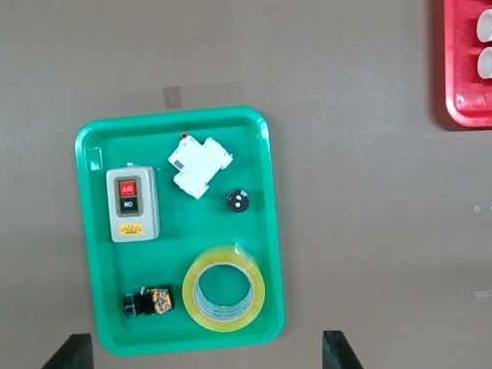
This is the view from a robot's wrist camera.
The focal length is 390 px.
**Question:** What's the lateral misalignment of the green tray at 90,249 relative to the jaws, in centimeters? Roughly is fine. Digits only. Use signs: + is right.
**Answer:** -18

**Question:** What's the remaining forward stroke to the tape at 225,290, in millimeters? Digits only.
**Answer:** 391

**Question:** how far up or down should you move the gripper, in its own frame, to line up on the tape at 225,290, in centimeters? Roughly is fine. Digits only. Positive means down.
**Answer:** 11

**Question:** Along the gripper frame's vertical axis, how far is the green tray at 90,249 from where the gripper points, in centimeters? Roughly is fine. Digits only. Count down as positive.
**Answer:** 5

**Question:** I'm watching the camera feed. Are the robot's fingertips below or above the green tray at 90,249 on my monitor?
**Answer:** Below.

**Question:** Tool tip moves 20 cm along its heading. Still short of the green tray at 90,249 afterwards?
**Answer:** Yes.

